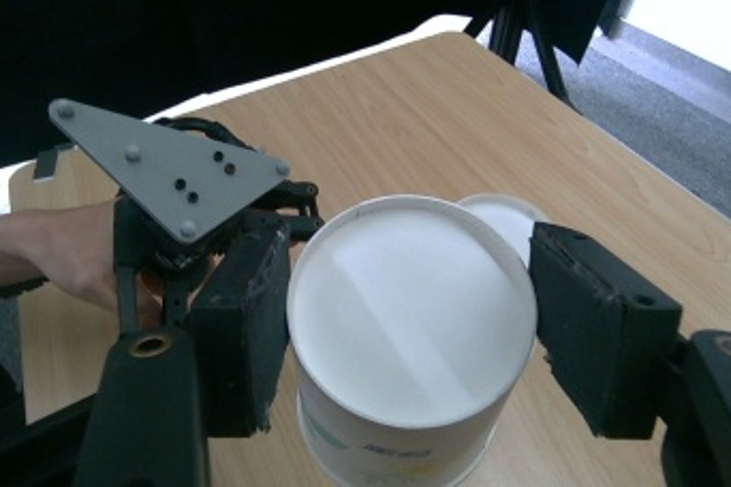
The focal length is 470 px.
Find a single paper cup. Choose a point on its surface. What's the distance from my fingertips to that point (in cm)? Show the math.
Where the fingertips would meet: at (405, 257), depth ≈ 11.2 cm
Single paper cup: at (409, 327), depth ≈ 8.8 cm
Ahead = object depth - fingertip depth = 8.8 - 11.2 = -2.4 cm
Right of the fingertips ≈ -0.1 cm
Down from the fingertips ≈ 1.2 cm
Distance = sqrt(ahead^2 + right^2 + down^2) = sqrt((-2.4)^2 + (-0.1)^2 + 1.2^2) = 2.7 cm
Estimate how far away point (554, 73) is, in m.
1.477
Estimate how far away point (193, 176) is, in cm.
18.9
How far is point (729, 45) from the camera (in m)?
1.504
